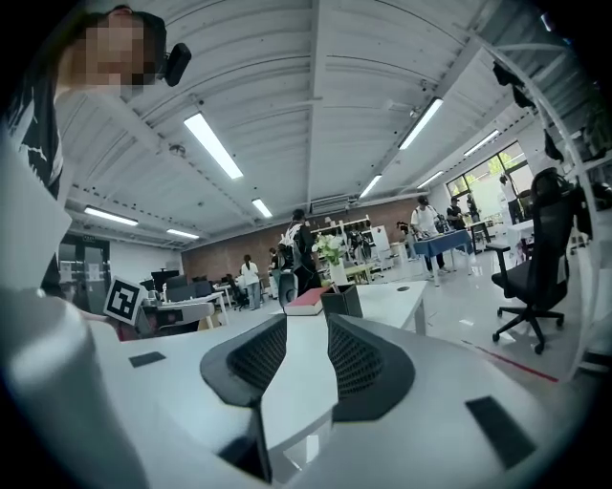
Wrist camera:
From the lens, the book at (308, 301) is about 0.6 m away.
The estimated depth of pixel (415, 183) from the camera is 4.3 m.
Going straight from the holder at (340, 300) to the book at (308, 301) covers 0.3 m.
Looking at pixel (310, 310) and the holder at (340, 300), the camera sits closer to the holder at (340, 300).
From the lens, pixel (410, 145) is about 2.5 m away.
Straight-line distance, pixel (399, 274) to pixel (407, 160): 3.1 m.
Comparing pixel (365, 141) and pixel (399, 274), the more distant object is pixel (399, 274).
